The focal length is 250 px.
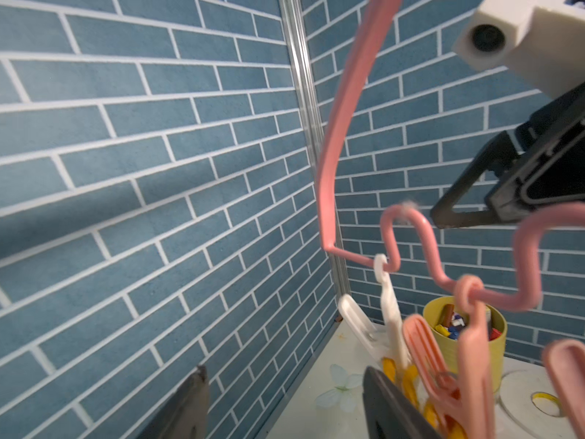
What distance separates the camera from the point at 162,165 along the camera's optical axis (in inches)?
13.62

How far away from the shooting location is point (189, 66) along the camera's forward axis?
0.381m

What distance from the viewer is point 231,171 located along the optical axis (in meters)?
0.443

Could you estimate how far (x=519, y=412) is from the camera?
39.8 cm

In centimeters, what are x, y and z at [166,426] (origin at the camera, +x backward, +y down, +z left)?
(-6.1, 5.1, 3.4)

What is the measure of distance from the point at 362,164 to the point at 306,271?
28.2 centimetres

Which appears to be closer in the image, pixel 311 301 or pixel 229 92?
pixel 229 92

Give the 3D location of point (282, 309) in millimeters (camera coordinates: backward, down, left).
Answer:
(-556, 197, 24)

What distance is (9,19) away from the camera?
0.772 feet

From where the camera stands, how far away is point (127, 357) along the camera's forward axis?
0.297 meters

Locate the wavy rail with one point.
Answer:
[583,214]

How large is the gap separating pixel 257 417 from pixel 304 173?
0.517m

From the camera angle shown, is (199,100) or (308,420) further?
(308,420)

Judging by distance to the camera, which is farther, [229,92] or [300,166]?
[300,166]

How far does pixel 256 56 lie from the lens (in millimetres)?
490

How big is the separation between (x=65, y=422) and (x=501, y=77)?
2.379ft

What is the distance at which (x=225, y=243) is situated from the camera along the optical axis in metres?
0.431

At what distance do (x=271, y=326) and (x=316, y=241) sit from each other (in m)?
0.244
